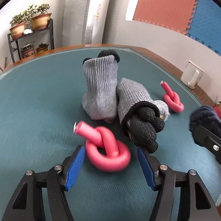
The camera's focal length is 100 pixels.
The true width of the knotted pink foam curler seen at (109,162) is 4.1 centimetres.
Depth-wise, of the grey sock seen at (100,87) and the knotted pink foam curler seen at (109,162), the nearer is the knotted pink foam curler.
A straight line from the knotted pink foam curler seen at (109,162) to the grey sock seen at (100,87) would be 9.0 centimetres long.
